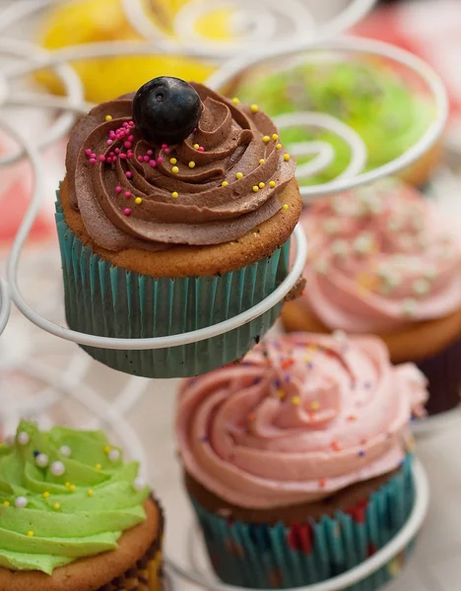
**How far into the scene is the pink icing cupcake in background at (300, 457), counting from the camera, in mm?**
412 millimetres

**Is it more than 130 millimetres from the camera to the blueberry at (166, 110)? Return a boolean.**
True

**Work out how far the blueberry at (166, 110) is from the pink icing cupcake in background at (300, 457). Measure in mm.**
133 millimetres

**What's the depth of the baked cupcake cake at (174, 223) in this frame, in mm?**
337 millimetres

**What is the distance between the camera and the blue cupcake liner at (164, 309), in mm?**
344 millimetres

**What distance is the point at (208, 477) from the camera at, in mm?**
427 millimetres

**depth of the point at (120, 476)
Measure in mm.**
387 millimetres

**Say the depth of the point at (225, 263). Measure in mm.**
337 millimetres

